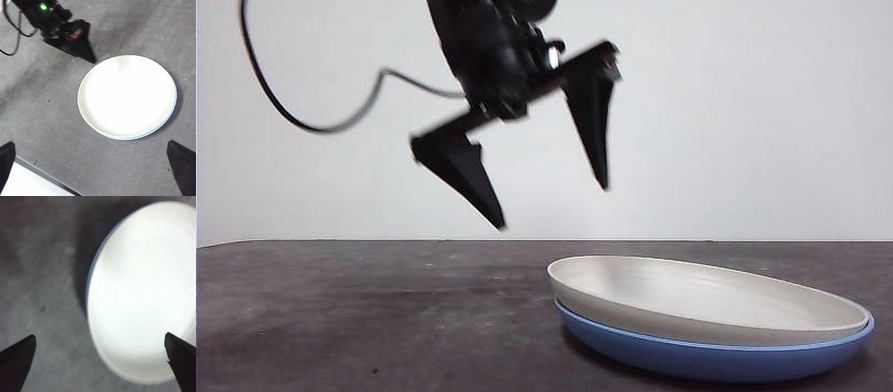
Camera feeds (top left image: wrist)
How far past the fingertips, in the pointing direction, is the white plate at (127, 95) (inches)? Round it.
~13 inches
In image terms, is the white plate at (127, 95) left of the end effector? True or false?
false
